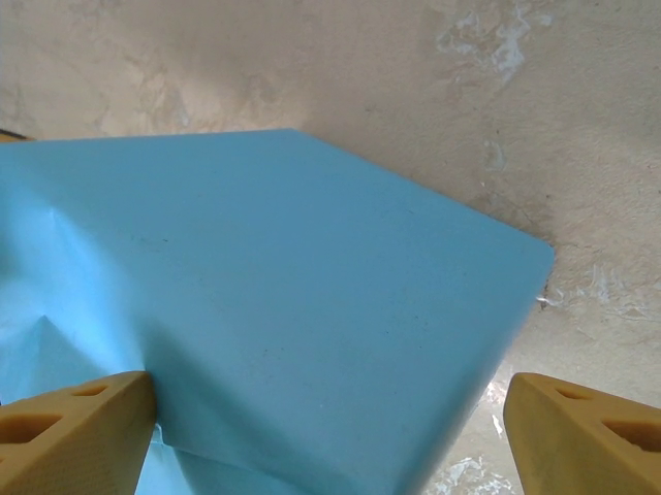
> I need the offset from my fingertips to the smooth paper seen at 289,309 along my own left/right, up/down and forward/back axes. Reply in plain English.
0.009 m to the left, 0.020 m up and 0.004 m forward from the fingertips.
